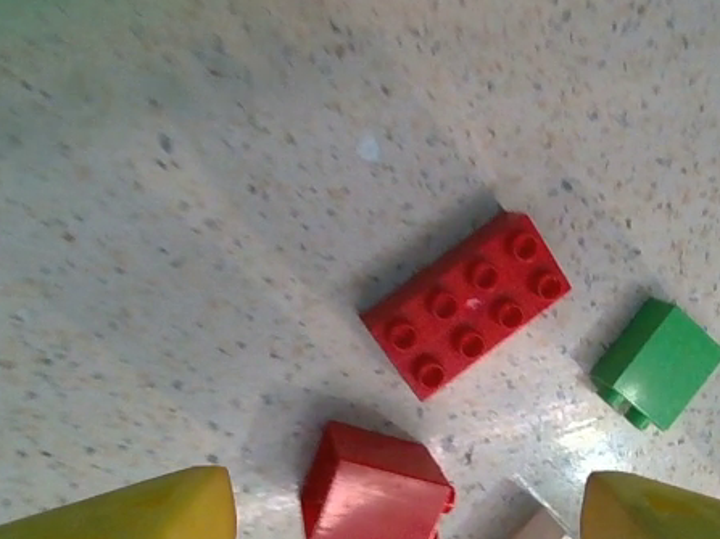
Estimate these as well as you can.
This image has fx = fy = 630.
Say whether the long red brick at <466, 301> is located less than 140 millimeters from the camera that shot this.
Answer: No.
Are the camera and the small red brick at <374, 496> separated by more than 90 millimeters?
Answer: Yes.
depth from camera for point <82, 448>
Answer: Point <82, 448> sits about 20.7 centimeters away.
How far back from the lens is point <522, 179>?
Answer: About 21.8 centimeters.
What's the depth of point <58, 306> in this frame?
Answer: I'd estimate 20.0 centimeters.
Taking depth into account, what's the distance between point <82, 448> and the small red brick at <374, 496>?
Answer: That's roughly 9.6 centimeters.
